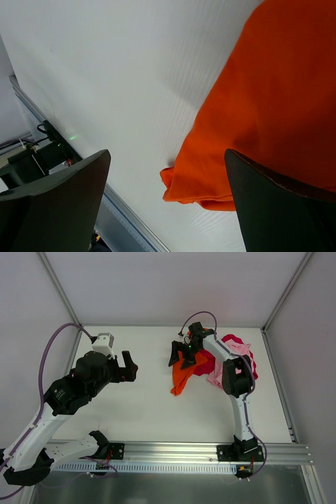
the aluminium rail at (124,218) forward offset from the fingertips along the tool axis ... 7.2 centimeters
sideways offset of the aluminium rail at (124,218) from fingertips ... left: 11.2 centimeters
